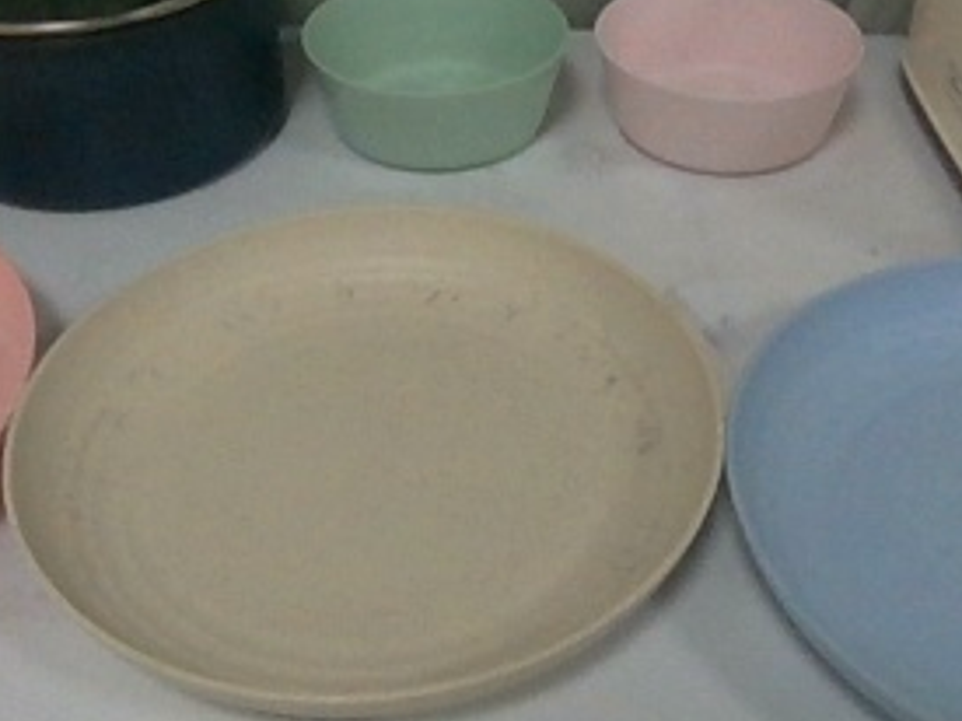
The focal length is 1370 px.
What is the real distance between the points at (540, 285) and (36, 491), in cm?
19.3
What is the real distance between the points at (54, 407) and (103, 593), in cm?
7.3
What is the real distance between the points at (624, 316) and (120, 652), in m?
0.215
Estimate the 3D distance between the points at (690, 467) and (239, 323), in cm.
17.7
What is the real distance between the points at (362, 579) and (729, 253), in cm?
22.5
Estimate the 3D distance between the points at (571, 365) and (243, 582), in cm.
14.2
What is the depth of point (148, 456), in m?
0.466
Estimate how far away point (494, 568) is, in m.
0.423
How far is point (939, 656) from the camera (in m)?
0.382
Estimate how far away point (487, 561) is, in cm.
42.5
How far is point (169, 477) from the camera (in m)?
0.467
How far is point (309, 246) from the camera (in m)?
0.526
